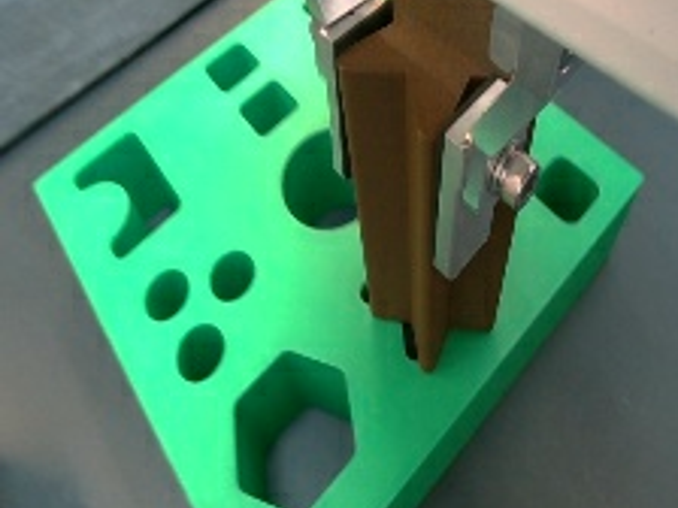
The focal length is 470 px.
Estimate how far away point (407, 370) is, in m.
0.199
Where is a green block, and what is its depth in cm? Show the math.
Location: (201, 231)
Opposite edges: (98, 135), (474, 424)
Apparent size = √((474 − 98)² + (424 − 135)²) = 474 px
Real size ≈ 23.8 cm
Distance = focal length × real size ÷ apparent size = 470 × 23.8 ÷ 474 = 23.6 cm
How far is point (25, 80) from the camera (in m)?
0.339
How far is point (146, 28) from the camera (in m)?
0.371
